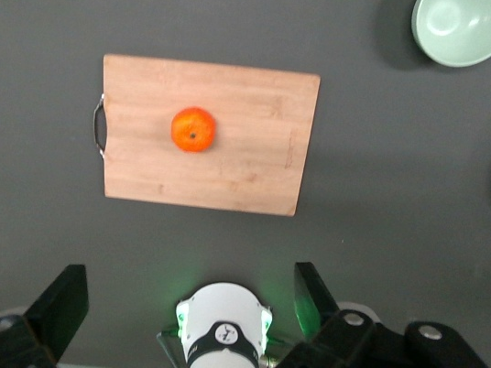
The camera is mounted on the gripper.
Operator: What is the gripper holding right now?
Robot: Nothing, it is empty.
Operator: Could you estimate how far the orange at (x=192, y=129) is from the camera (centimeters)?
Robot: Maybe 51.1 centimetres.
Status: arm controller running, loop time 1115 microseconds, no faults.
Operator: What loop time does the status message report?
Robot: The status message reports a loop time of 1115 microseconds.
Operator: Are you pointing at the orange at (x=192, y=129) closely enough that the miss is under 4 centimetres? Reply YES or NO.
Robot: NO
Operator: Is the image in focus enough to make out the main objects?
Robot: Yes, the main objects are clear enough to make out, with soft, even lighting.
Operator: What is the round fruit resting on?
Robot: The fruit is resting on a wooden cutting board.
